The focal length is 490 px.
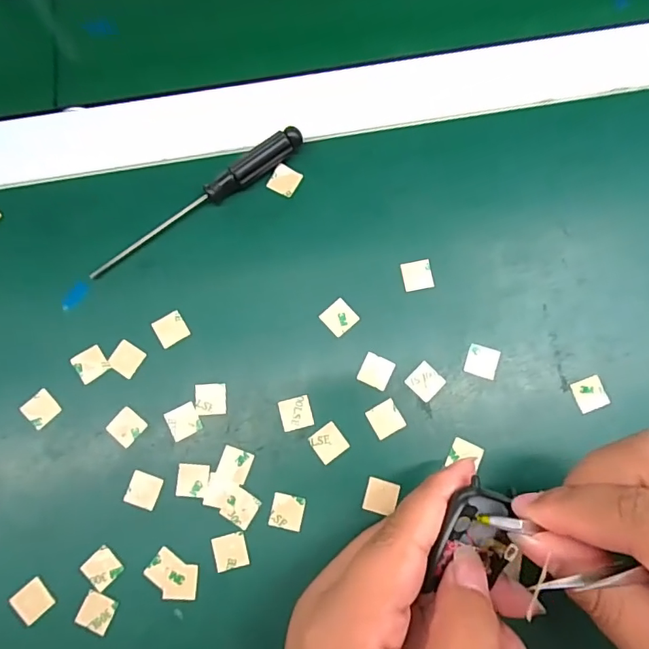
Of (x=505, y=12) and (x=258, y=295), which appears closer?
(x=258, y=295)

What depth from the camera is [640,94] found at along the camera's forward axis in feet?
0.929

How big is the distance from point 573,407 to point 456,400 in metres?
0.058

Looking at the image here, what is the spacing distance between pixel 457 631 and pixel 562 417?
0.408 feet

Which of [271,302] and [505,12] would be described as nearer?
[271,302]

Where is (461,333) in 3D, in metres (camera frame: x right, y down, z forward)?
(0.071, 0.005, 0.255)

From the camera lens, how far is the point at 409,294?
0.853ft

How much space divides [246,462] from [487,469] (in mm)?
119

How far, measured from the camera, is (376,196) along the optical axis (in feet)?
0.879

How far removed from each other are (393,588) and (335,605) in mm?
21

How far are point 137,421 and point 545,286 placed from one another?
222 millimetres

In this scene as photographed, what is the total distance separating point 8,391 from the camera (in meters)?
0.253

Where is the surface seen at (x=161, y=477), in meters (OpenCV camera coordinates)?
(-0.080, 0.075, 0.242)

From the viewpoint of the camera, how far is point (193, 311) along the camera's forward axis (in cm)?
26.0

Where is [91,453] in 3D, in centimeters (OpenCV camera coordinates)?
(-11.6, 6.4, 24.5)

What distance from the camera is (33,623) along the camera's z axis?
230 millimetres

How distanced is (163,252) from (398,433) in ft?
0.512

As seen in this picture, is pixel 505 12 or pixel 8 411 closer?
pixel 8 411

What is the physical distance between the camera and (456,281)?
10.25 inches

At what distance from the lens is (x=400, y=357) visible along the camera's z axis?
0.830 ft

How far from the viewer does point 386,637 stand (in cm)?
16.5
